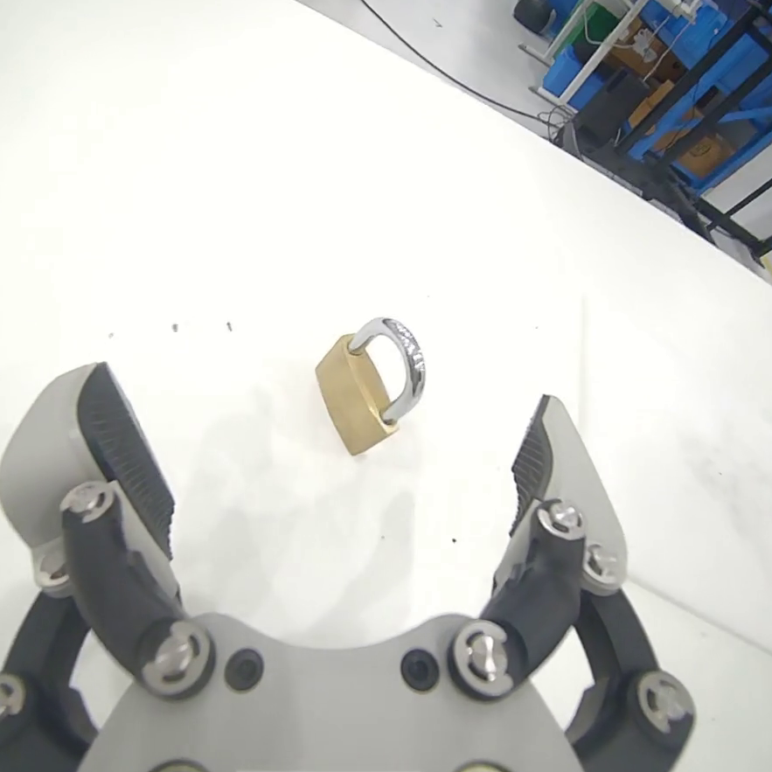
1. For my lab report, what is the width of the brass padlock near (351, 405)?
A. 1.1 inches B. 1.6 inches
B
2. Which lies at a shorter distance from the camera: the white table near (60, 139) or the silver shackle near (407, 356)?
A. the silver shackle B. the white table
A
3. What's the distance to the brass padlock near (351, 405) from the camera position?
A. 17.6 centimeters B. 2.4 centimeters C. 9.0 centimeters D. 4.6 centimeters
A
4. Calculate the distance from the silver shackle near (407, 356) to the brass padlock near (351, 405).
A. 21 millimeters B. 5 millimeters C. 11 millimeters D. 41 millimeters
D
